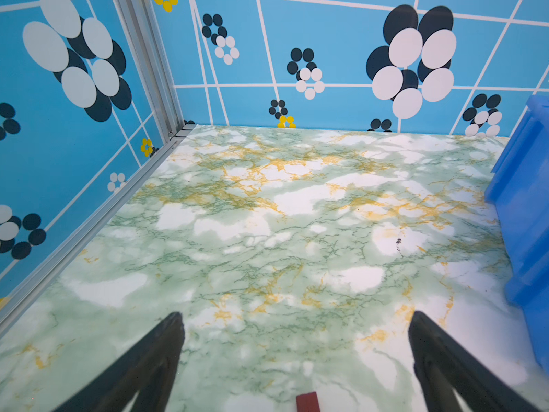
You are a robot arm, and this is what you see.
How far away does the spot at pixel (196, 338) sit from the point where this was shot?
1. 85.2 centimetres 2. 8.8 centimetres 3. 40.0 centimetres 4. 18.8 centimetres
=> 4
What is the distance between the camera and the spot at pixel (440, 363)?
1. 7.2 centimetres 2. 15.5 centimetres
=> 1
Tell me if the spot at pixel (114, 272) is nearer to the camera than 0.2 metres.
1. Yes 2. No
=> 2
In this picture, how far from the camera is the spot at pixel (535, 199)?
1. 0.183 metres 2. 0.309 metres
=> 1
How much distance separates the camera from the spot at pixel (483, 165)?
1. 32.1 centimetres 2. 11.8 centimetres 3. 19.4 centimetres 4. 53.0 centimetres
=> 1
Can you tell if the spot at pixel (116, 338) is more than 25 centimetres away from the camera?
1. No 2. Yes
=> 1
